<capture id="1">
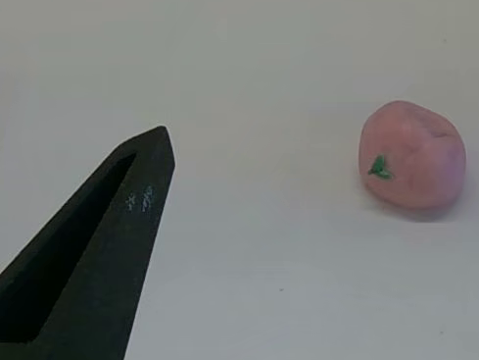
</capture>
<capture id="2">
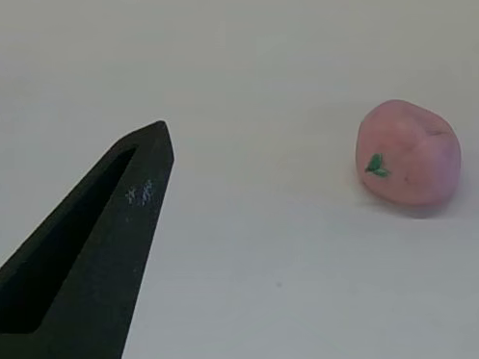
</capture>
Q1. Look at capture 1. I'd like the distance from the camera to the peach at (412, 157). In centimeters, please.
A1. That's 30 cm.

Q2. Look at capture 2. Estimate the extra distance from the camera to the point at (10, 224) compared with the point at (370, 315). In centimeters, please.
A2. 8 cm.

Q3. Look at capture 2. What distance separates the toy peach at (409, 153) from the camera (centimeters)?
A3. About 30 cm from the camera.

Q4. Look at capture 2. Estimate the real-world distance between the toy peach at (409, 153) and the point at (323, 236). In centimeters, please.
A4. roughly 6 cm

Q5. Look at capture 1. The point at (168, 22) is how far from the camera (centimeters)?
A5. I'd estimate 51 cm.

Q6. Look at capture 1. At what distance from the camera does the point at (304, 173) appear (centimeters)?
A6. Somewhere near 36 cm.

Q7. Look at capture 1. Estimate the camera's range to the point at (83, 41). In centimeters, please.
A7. Approximately 50 cm.

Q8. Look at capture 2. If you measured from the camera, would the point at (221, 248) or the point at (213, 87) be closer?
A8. The point at (221, 248) is nearer.

